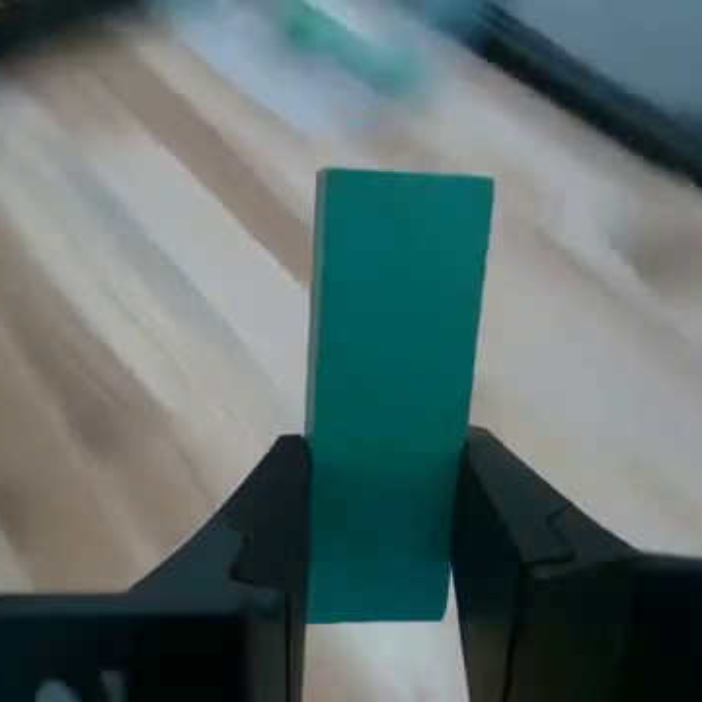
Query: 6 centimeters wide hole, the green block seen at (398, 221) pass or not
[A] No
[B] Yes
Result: [B]
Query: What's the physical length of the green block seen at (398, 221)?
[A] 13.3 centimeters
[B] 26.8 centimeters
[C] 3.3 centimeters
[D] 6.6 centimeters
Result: [D]
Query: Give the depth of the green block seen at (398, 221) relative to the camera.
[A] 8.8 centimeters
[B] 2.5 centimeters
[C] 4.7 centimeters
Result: [A]
